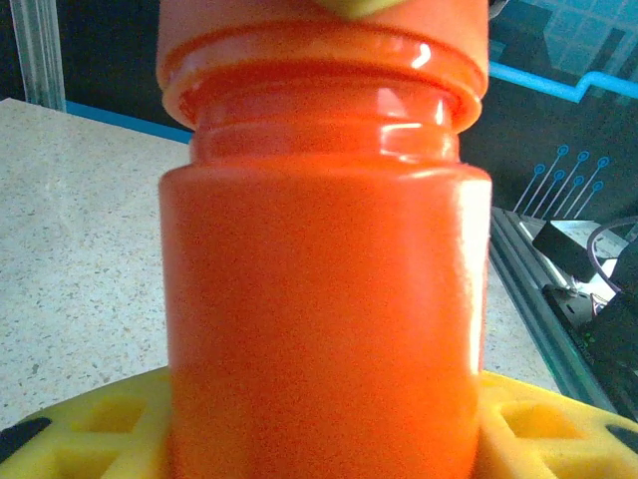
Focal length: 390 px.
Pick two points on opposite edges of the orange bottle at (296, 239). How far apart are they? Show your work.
Real span ≈ 4.9 cm
Opposite edges: (161, 239), (487, 239)
Apparent span = 487 − 161 = 326 px
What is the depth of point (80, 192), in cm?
41.3
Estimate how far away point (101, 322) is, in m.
0.29
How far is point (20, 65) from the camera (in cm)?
55.1
